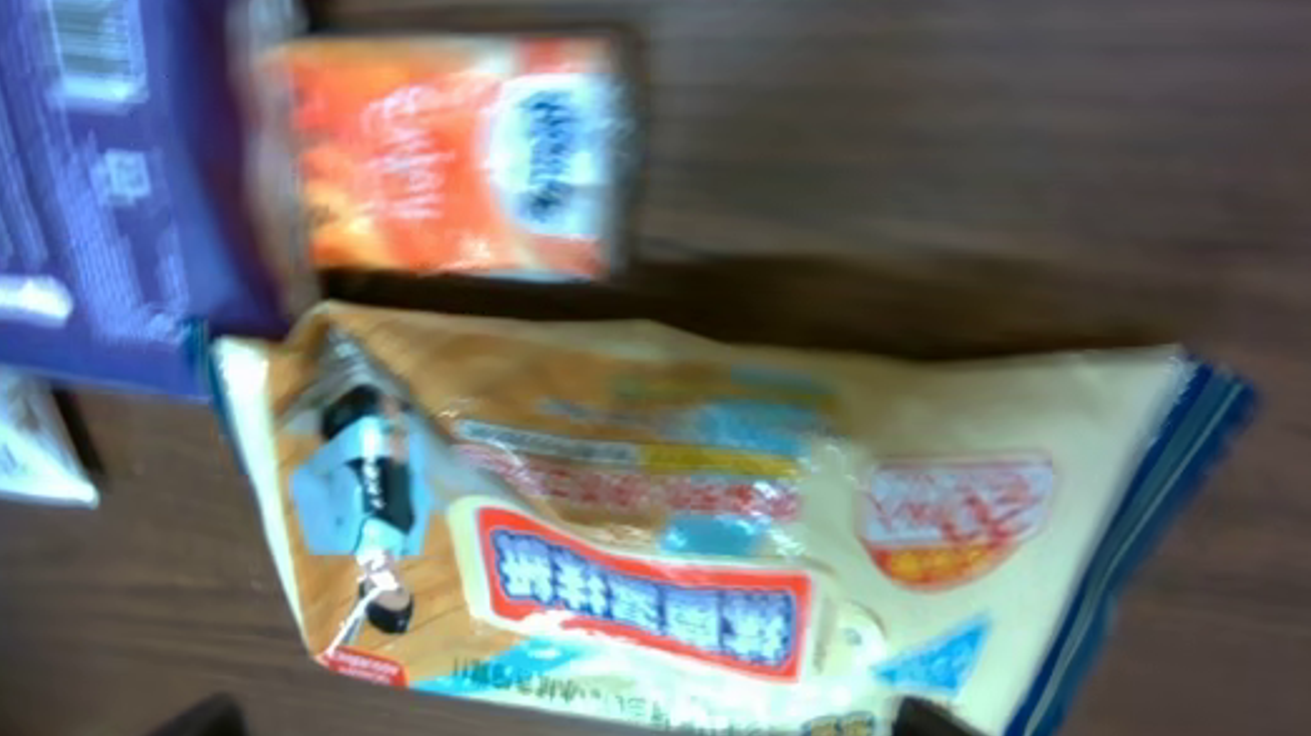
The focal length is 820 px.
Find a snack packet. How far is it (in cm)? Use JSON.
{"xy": [624, 521], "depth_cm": 19.5}
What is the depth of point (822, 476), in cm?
18.0
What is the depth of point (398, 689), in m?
0.315
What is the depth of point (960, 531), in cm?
18.0
